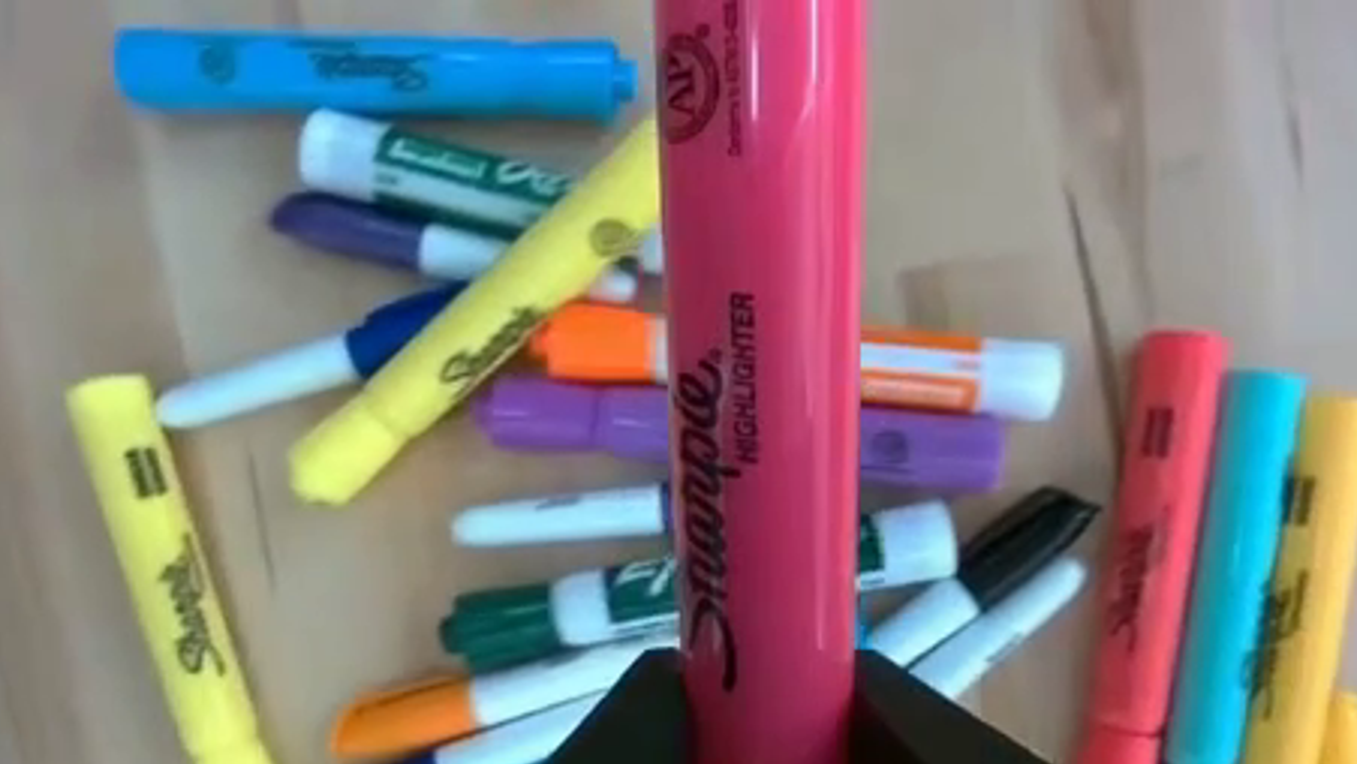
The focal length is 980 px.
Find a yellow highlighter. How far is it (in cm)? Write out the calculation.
Position in the image: (1331, 476)
Opposite edges: (1272, 589), (1346, 603)
Span in the image = √((1346 - 1272)² + (603 - 589)²) = 75 px
Real span ≈ 1.6 cm
Depth = focal length × real span / span in the image = 980 × 1.6 / 75 = 20.9 cm
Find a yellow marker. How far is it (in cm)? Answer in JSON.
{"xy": [112, 410], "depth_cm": 22.7}
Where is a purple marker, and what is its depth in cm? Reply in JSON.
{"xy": [922, 449], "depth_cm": 22.2}
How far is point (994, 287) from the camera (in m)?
0.24
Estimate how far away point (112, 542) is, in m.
0.23
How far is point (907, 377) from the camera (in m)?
0.22
